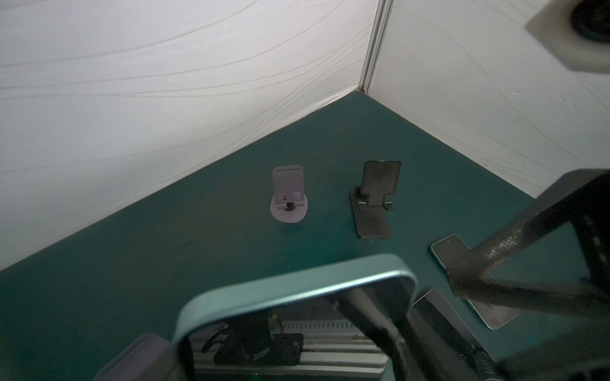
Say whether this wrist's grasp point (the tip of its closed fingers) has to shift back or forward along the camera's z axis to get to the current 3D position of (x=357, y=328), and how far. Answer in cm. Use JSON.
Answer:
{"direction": "back", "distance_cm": 2.7}

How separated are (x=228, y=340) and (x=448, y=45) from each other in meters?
0.725

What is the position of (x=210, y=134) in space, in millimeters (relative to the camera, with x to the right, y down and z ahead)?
(-218, -107, 512)

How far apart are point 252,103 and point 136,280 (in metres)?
0.419

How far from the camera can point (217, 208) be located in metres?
0.476

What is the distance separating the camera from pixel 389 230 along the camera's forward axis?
44.4cm

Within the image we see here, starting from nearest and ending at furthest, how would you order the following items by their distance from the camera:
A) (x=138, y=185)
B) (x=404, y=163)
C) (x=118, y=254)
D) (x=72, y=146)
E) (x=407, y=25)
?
(x=72, y=146) < (x=118, y=254) < (x=138, y=185) < (x=404, y=163) < (x=407, y=25)

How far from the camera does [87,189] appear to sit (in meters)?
0.414

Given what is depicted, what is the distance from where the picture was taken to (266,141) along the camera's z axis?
60.1 centimetres

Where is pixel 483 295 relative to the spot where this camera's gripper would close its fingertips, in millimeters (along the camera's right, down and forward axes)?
(92, 2, 14)

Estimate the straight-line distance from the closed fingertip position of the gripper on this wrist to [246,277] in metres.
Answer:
0.337

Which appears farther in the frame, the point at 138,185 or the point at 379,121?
the point at 379,121

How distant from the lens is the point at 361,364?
0.078 meters

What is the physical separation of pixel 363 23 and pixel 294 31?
250 mm

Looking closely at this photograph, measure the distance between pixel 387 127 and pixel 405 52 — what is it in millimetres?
209

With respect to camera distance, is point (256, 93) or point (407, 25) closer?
point (256, 93)

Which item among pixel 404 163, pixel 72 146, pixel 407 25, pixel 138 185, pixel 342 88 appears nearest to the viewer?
pixel 72 146

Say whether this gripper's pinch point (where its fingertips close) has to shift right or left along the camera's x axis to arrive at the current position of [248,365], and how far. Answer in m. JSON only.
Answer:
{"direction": "left", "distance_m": 0.016}

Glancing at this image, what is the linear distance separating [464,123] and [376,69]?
0.316 meters

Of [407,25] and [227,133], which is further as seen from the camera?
[407,25]

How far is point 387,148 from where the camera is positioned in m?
0.594

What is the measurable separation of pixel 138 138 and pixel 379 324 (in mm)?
500

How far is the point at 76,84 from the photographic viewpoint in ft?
1.025

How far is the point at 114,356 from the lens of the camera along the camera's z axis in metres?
0.326

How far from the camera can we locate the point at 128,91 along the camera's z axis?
14.05 inches

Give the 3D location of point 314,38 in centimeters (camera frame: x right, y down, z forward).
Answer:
(3.1, -33.4, 53.1)

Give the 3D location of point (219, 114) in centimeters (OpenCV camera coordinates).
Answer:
(-19.0, -14.7, 49.5)
